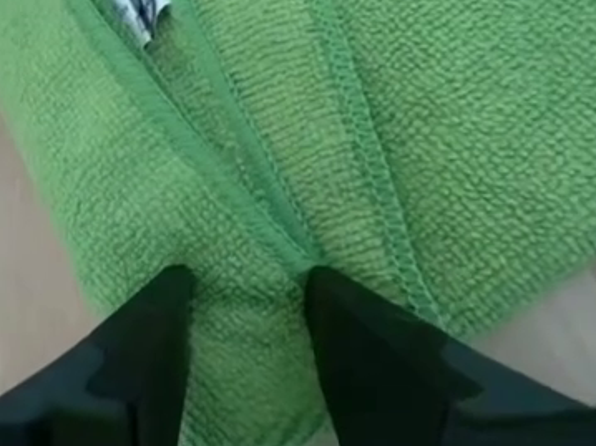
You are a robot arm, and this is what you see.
Operator: What's the distance from my viewpoint to the spot at pixel (482, 105)? Tell me briefly.
Robot: The range from the camera to the spot at pixel (482, 105) is 12 centimetres.
Operator: Along the viewing direction, how far away is the spot at pixel (87, 254)? Tell me briefly.
Robot: From the viewpoint of this photo, the spot at pixel (87, 254) is 12 centimetres away.
Operator: Tell me if the spot at pixel (475, 135) is beyond 20 centimetres from the camera. (Y/N)
Robot: N
